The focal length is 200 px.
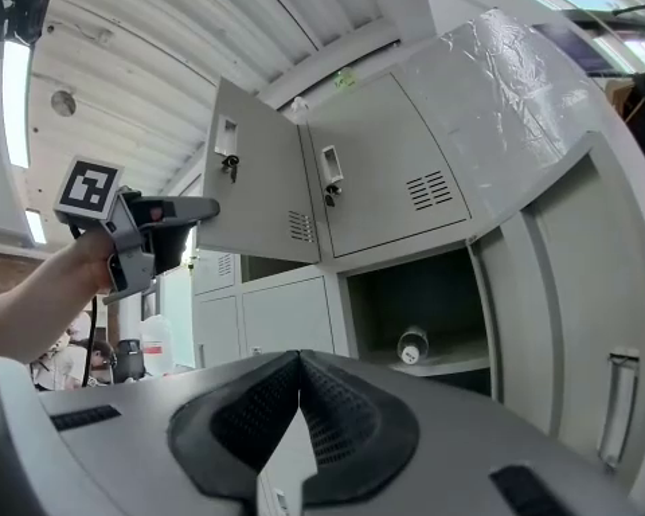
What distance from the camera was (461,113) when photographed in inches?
14.79

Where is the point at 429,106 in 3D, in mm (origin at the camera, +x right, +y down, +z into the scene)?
(234, -316, 348)

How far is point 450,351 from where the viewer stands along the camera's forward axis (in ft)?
1.292

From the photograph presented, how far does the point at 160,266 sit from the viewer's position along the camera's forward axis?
22.6cm

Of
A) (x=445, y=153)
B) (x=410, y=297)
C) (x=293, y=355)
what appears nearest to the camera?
(x=293, y=355)

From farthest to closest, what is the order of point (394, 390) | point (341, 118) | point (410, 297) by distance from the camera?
point (410, 297), point (341, 118), point (394, 390)

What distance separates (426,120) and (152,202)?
1.626 feet

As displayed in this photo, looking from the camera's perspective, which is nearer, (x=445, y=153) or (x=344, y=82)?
(x=445, y=153)

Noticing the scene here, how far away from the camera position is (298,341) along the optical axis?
0.425 meters

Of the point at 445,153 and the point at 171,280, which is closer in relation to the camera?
the point at 445,153

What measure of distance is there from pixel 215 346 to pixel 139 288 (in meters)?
0.488

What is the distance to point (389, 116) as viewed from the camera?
392 millimetres

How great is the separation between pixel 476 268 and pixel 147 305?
171.45 inches

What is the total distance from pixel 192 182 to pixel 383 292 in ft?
6.788

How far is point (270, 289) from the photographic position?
1.593ft

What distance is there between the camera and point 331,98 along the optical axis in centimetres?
48.0

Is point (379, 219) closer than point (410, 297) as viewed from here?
Yes

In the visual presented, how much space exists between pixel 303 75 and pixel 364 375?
159.4 cm

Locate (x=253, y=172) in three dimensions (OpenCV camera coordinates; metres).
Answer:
(-0.123, -0.155, 0.336)

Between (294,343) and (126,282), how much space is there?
34.8cm

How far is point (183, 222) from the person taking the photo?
0.210 meters

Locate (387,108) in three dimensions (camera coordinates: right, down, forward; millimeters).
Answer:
(157, -341, 396)

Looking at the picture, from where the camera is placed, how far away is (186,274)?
220.3 cm
